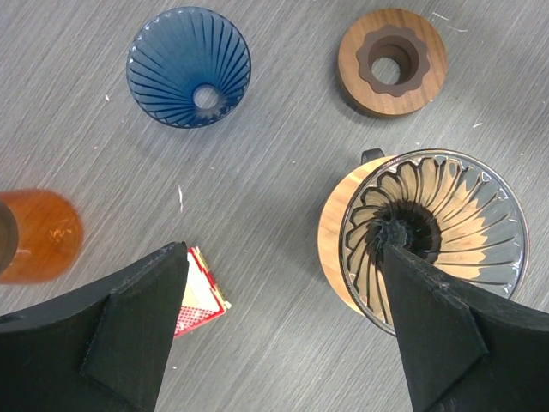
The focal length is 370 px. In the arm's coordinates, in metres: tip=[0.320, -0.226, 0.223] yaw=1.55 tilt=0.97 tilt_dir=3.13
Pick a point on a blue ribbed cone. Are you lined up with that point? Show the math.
Blue ribbed cone: pixel (188, 51)
Going straight down, the gripper lands at: (291, 247)
Gap right in the picture ≈ -0.086 m
Gap up in the picture ≈ 0.165 m
Picture right, in the arm's axes = (cos(yaw), sin(yaw)) = (cos(1.55), sin(1.55)) = (0.021, 1.000)
Picture up, in the arm's axes = (-sin(yaw), cos(yaw)) = (-1.000, 0.021)
Move = gap right × picture right + gap up × picture up = -0.086 × (0.021, 1.000) + 0.165 × (-1.000, 0.021) = (-0.167, -0.083) m
Target = tip + move = (0.320, -0.226) + (-0.167, -0.083) = (0.153, -0.309) m
Length of the move = √((-0.167)² + (-0.083)²) = 0.186 m
Lined up (within 0.02 m)? 0.186 ≥ 0.02, so no
